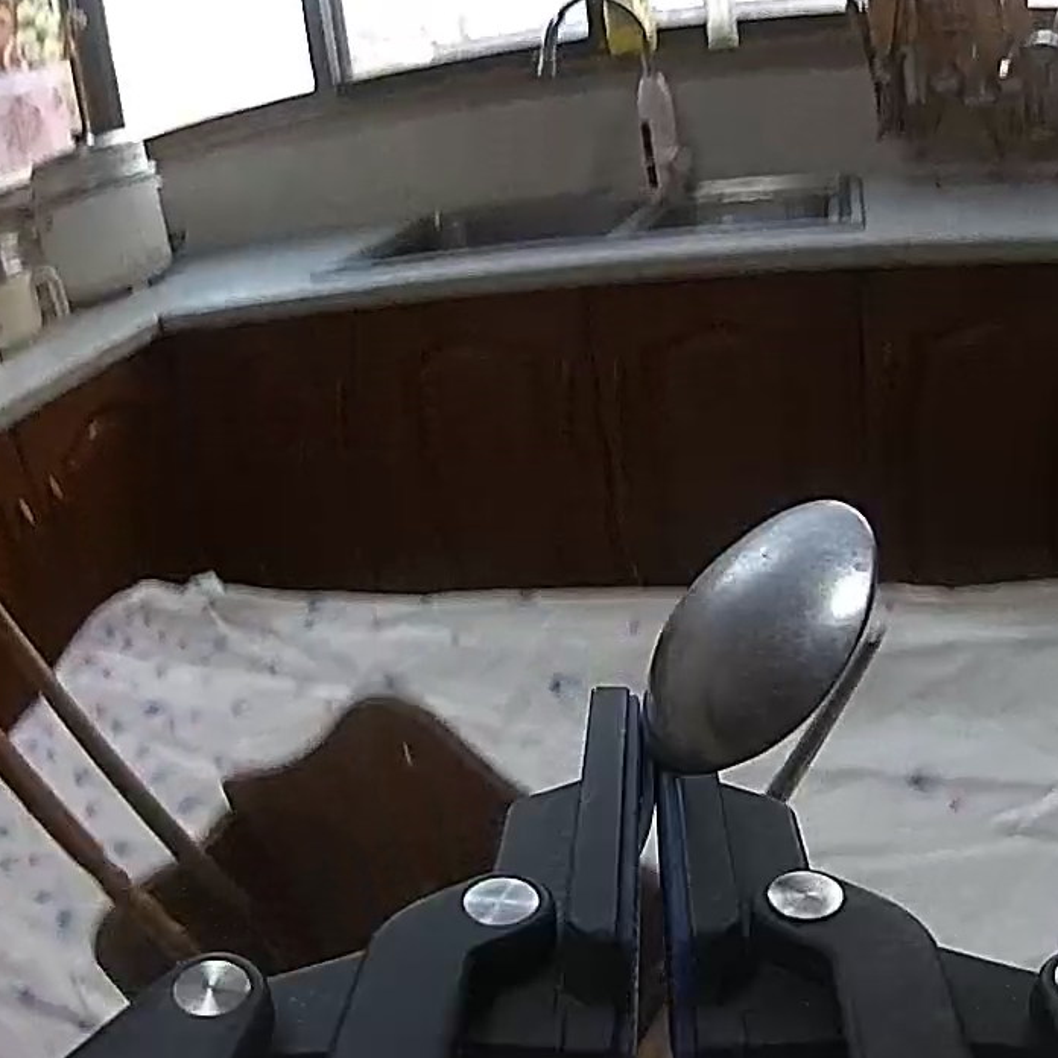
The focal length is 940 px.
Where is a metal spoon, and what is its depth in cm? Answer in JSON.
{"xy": [769, 639], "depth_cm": 10.0}
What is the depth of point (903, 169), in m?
1.528
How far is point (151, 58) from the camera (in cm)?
192.5
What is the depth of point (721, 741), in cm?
9.9
